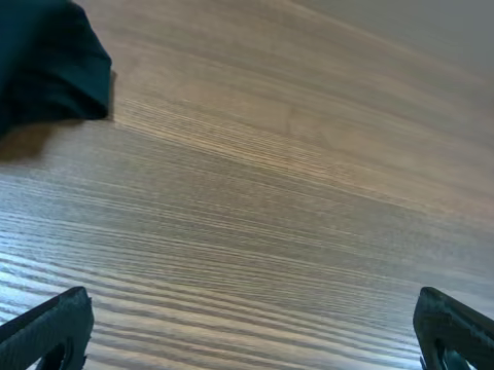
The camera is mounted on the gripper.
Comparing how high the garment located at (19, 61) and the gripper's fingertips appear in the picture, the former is higher.
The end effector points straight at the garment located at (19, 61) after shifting 15.2 cm left and 5.1 cm up.
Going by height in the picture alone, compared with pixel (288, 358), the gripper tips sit higher.
